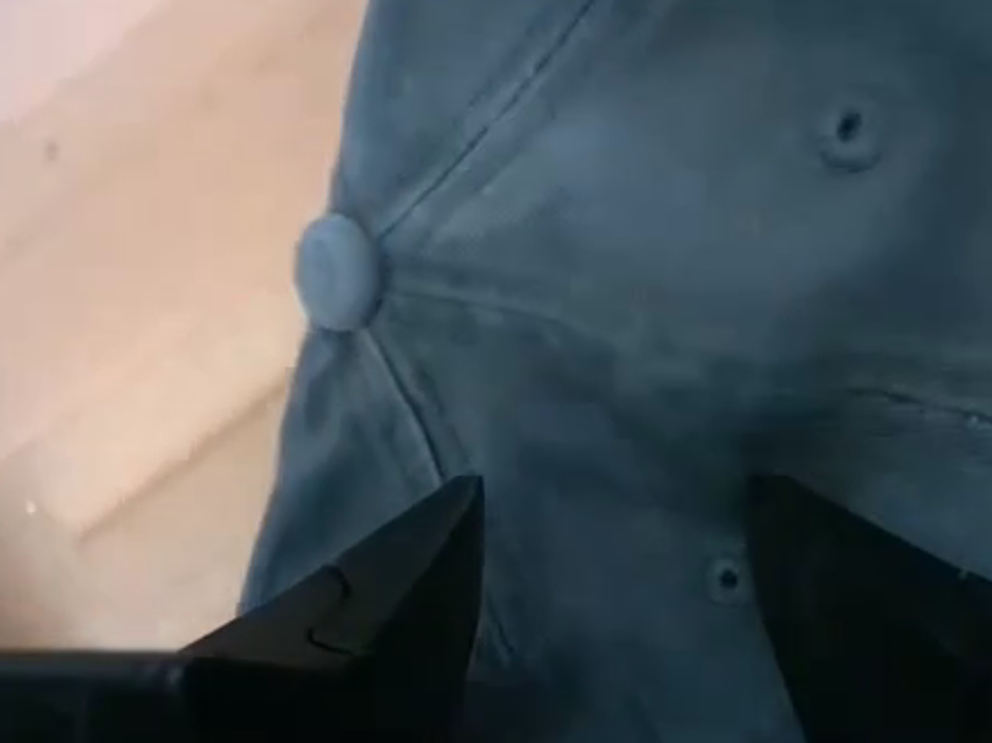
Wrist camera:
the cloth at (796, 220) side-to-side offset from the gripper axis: 2.7 centimeters to the right
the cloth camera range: 10.2 centimeters
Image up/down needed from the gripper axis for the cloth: up
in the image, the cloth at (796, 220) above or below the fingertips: above
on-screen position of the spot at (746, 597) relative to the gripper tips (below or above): below
